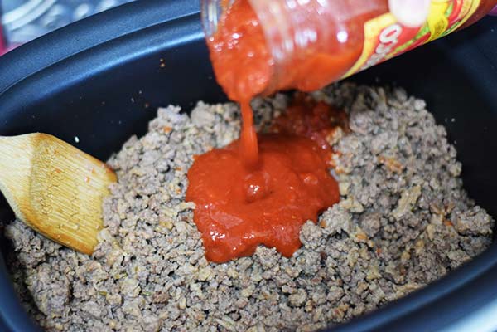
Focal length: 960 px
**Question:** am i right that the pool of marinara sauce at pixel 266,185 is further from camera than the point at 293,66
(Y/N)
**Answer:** Y

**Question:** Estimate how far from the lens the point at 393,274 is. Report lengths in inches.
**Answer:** Around 20.1 in

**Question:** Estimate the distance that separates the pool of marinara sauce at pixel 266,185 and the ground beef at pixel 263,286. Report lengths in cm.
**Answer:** Around 5.7 cm

